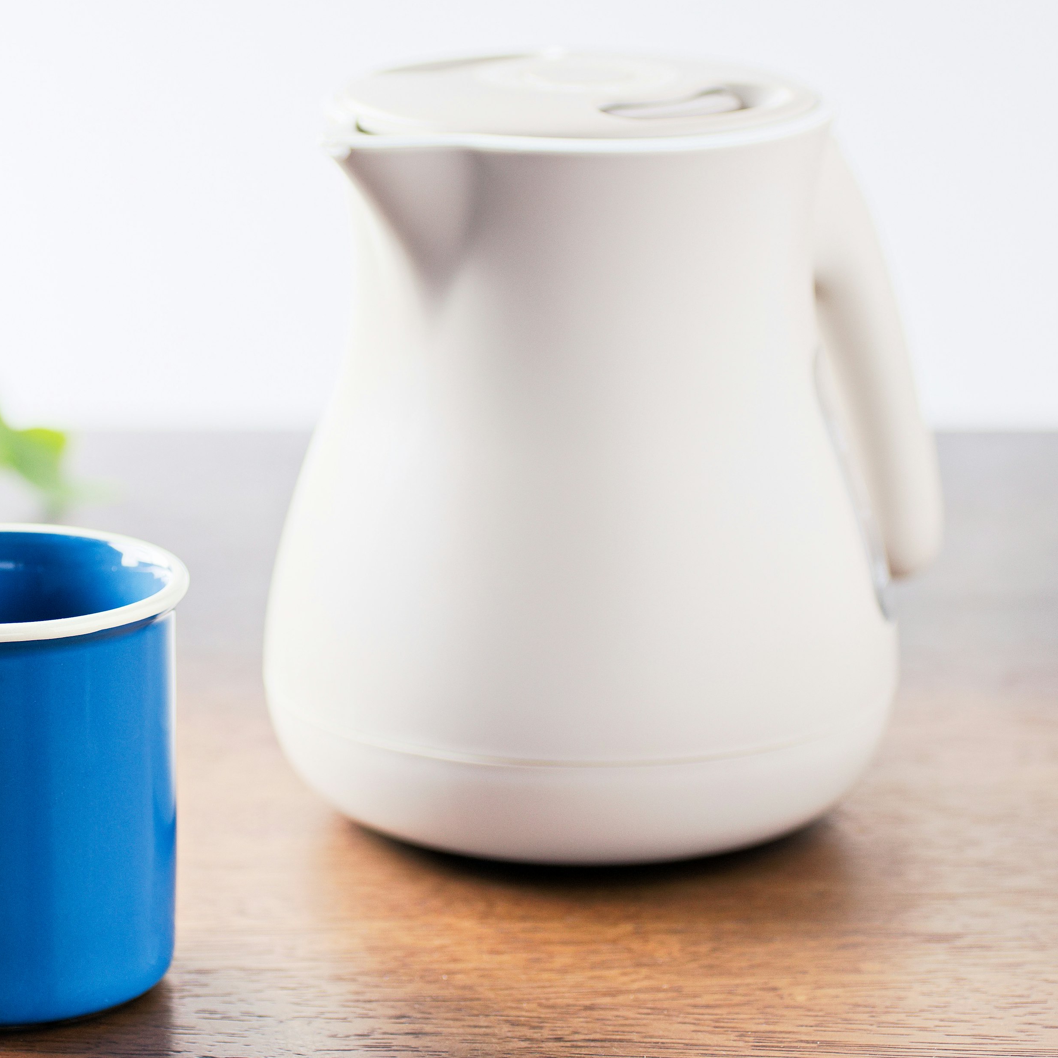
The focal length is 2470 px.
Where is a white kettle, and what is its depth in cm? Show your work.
Pixel: (602, 470)
Edges: (569, 860), (635, 59)
Size in the image = √((635 - 569)² + (860 - 59)²) = 804 px
Actual size ≈ 19.9 cm
Depth = focal length · actual size / size in the image = 2470 · 19.9 / 804 = 61.1 cm
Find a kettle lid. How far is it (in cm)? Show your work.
Pixel: (572, 99)
Edges: (337, 99), (817, 99)
Size in the image = 817 - 337 = 480 px
Actual size ≈ 12.1 cm
Depth = focal length · actual size / size in the image = 2470 · 12.1 / 480 = 62.3 cm
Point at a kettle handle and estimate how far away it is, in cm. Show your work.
Pixel: (873, 372)
Edges: (826, 150), (919, 567)
Size in the image = √((919 - 826)² + (567 - 150)²) = 427 px
Actual size ≈ 11.6 cm
Depth = focal length · actual size / size in the image = 2470 · 11.6 / 427 = 67.1 cm
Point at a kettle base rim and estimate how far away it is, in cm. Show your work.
Pixel: (584, 795)
Edges: (321, 795), (856, 780)
Size in the image = √((856 - 321)² + (795 - 780)²) = 535 px
Actual size ≈ 13.4 cm
Depth = focal length · actual size / size in the image = 2470 · 13.4 / 535 = 61.9 cm
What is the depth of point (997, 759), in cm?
71.7
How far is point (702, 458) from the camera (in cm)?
60.8
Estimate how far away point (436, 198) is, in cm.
60.1
